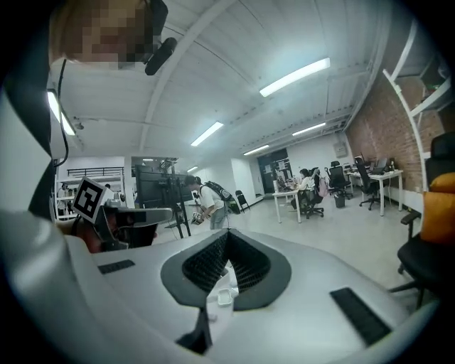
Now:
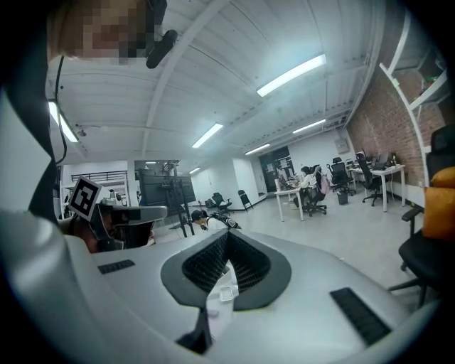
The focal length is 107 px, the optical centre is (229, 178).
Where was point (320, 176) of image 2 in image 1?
[318, 179]
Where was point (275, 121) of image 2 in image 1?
[275, 122]
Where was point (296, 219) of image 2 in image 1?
[293, 221]
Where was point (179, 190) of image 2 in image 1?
[176, 189]
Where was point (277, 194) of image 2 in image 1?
[275, 195]
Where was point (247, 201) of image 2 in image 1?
[244, 202]
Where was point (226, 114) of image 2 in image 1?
[227, 113]
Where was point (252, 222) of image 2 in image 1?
[248, 223]
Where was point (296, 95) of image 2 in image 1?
[298, 98]
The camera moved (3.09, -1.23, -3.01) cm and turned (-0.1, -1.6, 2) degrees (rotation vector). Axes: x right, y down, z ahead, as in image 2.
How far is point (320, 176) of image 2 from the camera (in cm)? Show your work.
Match in image 1: (318, 179)
Lens distortion: too large to triangulate
Depth by eye ≈ 206.2 cm
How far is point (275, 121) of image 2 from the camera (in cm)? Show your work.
Match in image 1: (275, 122)
Lens distortion: too large to triangulate
Depth by eye ≈ 309.3 cm
